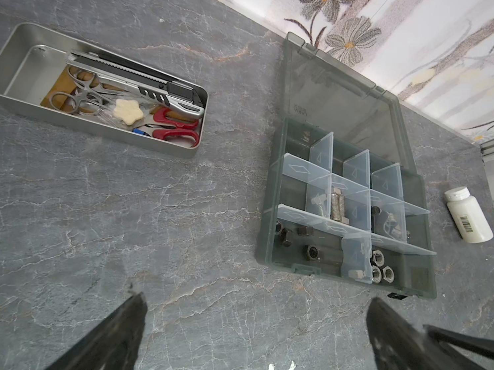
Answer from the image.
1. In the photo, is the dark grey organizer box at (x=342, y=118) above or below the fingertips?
In the photo, the dark grey organizer box at (x=342, y=118) is above the fingertips.
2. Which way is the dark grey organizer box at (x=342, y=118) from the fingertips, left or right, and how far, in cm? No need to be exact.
Something like 17 centimetres to the right.
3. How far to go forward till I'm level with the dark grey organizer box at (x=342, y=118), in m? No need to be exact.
Roughly 0.37 metres.
